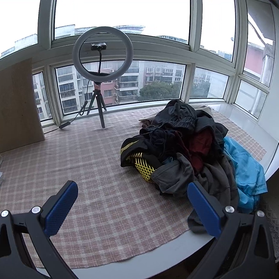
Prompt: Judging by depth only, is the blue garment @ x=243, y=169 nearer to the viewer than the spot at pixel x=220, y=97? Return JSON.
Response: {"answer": true}

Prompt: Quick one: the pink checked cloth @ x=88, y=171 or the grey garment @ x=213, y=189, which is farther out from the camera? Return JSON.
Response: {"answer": "pink checked cloth"}

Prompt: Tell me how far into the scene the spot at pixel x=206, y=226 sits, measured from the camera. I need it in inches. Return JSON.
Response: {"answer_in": 2.7}

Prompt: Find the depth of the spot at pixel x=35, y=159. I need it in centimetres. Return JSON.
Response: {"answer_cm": 41.1}

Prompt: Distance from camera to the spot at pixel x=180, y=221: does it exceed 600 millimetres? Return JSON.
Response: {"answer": false}

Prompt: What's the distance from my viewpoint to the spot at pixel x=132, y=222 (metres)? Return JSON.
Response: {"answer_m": 0.289}

